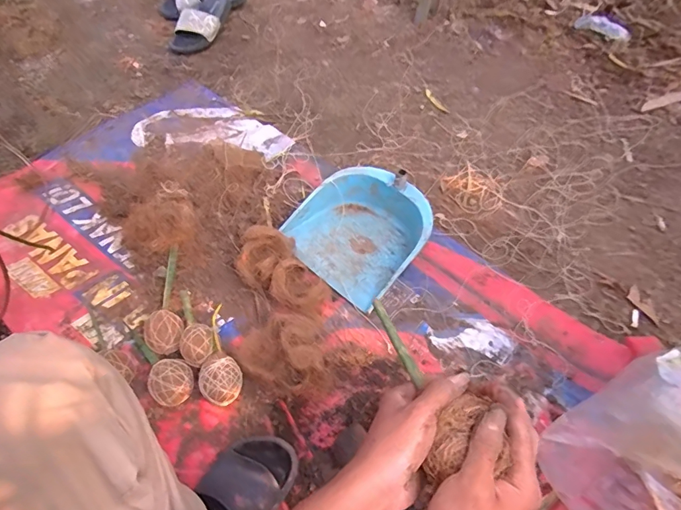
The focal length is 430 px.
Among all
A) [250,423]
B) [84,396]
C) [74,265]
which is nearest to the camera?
[84,396]

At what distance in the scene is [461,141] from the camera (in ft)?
3.741

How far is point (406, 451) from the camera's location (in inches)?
12.39

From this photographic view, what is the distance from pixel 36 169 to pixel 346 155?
2.408 ft

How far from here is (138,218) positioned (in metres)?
0.846

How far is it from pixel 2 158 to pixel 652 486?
1.369m

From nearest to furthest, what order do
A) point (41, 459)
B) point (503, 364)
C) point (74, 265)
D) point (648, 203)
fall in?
point (41, 459)
point (503, 364)
point (74, 265)
point (648, 203)

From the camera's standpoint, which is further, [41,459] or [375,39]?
[375,39]

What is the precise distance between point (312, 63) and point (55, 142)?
29.93 inches

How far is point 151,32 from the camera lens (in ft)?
4.605

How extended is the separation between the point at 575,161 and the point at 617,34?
1.850 feet

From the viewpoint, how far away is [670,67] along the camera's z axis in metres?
1.294

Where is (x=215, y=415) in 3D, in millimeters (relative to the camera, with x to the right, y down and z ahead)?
(-208, 265, 676)

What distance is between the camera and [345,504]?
0.309m

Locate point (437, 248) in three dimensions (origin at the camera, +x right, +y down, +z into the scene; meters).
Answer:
(0.193, -0.011, 0.904)

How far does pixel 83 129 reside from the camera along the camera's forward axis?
109.8cm

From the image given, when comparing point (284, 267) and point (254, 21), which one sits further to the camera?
point (254, 21)

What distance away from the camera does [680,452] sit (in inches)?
19.89

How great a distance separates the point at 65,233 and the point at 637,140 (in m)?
1.337

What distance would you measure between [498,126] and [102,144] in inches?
39.87

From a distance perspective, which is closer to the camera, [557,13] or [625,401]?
[625,401]

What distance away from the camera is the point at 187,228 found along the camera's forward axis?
0.832m

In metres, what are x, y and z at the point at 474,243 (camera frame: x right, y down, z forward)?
(0.272, -0.021, 0.924)
